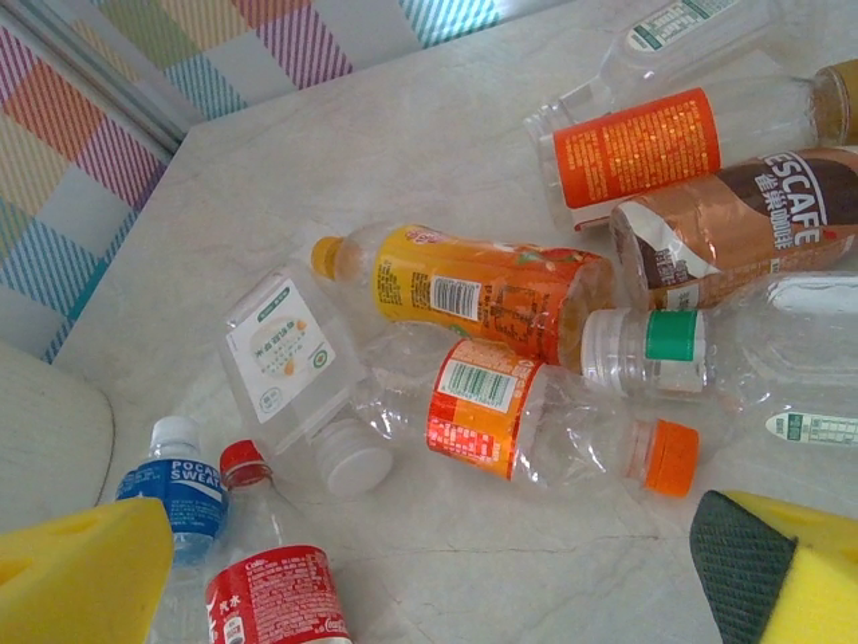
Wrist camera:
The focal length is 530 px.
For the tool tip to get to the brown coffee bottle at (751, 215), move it 0.13 m right, 0.02 m up and 0.15 m forward.
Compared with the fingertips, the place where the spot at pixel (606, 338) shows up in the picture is higher.
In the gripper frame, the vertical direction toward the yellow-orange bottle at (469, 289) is down.
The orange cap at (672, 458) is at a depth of 0.21 m.
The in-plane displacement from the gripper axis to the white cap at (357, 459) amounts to 0.04 m left and 0.11 m down.
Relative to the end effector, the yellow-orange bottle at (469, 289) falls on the right.
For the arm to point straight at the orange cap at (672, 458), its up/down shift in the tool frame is 0.07 m down.
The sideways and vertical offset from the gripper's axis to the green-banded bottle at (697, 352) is 0.11 m right and 0.03 m down.
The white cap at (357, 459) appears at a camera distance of 0.27 m.
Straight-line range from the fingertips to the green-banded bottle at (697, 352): 0.16 m.
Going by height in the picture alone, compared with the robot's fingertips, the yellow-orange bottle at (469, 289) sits higher.
